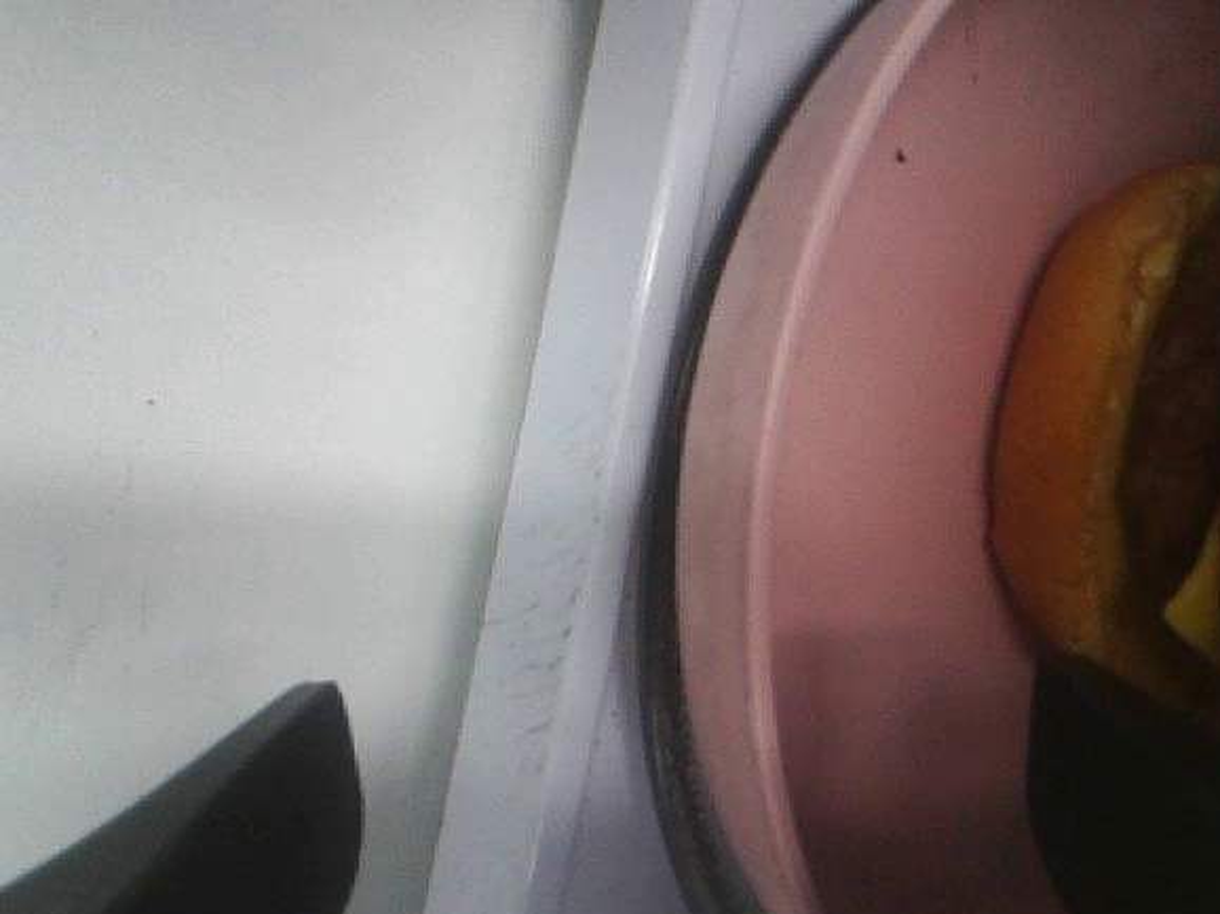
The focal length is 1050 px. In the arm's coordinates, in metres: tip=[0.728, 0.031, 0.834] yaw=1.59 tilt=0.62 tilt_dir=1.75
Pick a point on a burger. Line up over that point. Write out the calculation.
Burger: at (1170, 539)
Spot straight below the gripper: (488, 605)
Offset right in the image ≈ 0.092 m
Offset up in the image ≈ 0.008 m
Image right, in the arm's axes = (cos(yaw), sin(yaw)) = (cos(1.59), sin(1.59)) = (-0.019, 1.000)
Image up, in the arm's axes = (-sin(yaw), cos(yaw)) = (-1.000, -0.019)
Move = offset right × image right + offset up × image up = 0.092 × (-0.019, 1.000) + 0.008 × (-1.000, -0.019) = (-0.010, 0.092) m
New position = tip + move = (0.728, 0.031) + (-0.010, 0.092) = (0.718, 0.123) m
Distance to move = √((-0.010)² + 0.092²) = 0.093 m
Lined up to begin with (within 0.02 m)? 0.093 ≥ 0.02, so no
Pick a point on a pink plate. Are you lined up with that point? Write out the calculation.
Pink plate: at (860, 663)
Spot straight below the gripper: (488, 605)
Offset right in the image ≈ 0.061 m
Offset up in the image ≈ -0.018 m
Image right, in the arm's axes = (cos(yaw), sin(yaw)) = (cos(1.59), sin(1.59)) = (-0.019, 1.000)
Image up, in the arm's axes = (-sin(yaw), cos(yaw)) = (-1.000, -0.019)
Move = offset right × image right + offset up × image up = 0.061 × (-0.019, 1.000) + (-0.018) × (-1.000, -0.019) = (0.017, 0.061) m
New position = tip + move = (0.728, 0.031) + (0.017, 0.061) = (0.745, 0.092) m
Distance to move = √(0.017² + 0.061²) = 0.063 m
Lined up (within 0.02 m)? 0.063 ≥ 0.02, so no
